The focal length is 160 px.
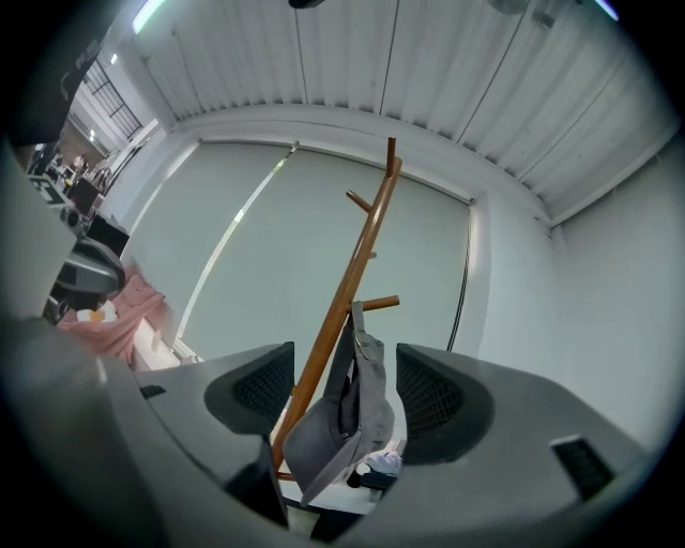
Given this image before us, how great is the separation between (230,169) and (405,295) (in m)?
2.096

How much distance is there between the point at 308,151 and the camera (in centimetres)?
145.0

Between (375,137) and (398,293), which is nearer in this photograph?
(398,293)

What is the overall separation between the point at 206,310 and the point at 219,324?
0.549 ft

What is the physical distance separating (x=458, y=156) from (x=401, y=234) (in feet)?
3.163

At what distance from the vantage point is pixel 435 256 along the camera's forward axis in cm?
115.0

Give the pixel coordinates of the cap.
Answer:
(346, 416)

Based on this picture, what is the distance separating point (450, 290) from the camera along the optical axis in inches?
42.41

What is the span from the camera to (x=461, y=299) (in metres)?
1.053

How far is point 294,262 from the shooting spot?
1089mm

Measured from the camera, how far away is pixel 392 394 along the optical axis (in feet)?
2.834

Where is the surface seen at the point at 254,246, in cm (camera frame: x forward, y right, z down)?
(111.6, -66.8, -16.2)

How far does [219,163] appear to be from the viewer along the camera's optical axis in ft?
4.678

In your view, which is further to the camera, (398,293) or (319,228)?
(319,228)

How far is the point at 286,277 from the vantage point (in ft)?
3.460

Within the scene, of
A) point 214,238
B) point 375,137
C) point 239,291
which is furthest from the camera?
point 375,137

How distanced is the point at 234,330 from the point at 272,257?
0.569 metres

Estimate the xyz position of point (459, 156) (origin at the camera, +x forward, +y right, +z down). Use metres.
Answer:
(1.102, 1.053, -1.011)
